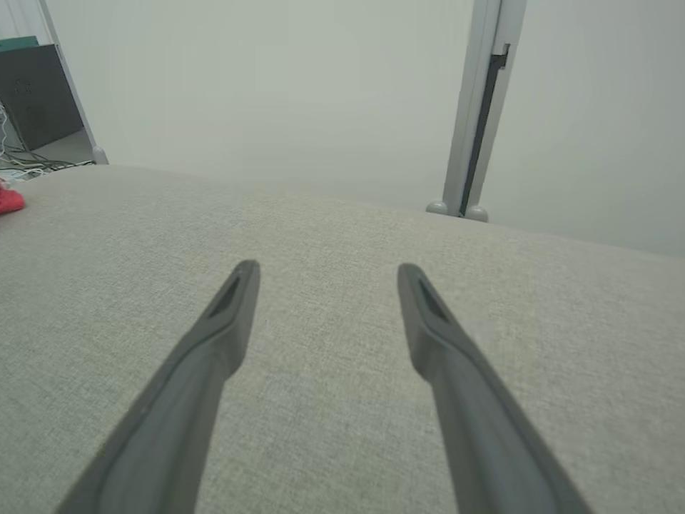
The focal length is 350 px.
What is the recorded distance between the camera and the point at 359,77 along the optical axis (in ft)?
1.948

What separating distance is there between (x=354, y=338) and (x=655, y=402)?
164mm

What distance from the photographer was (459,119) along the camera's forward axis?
56.8cm

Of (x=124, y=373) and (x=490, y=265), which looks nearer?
(x=124, y=373)

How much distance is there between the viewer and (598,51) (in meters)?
0.459

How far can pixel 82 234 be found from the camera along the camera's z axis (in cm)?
32.4

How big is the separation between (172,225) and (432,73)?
45.8 cm

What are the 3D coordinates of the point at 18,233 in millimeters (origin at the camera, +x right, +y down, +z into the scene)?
(-326, -24, 331)

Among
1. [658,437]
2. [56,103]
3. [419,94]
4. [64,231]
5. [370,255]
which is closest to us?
[658,437]

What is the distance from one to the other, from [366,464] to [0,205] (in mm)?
471

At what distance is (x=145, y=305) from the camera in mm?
241

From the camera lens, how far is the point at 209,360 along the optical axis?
73mm

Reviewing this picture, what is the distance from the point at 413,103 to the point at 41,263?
1.799 ft

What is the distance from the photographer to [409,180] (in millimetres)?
653

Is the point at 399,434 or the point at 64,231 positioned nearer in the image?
the point at 399,434

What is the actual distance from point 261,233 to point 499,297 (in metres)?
0.207

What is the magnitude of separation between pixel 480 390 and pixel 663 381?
0.663 ft

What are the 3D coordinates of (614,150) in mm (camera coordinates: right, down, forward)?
(400, -157, 510)

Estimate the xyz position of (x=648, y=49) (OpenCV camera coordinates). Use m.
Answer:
(0.396, -0.268, 0.436)

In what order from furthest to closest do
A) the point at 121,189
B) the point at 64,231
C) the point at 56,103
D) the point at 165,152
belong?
the point at 56,103
the point at 165,152
the point at 121,189
the point at 64,231

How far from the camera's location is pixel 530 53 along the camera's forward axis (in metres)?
0.490

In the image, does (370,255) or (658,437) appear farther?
(370,255)

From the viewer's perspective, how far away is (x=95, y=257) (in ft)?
0.951
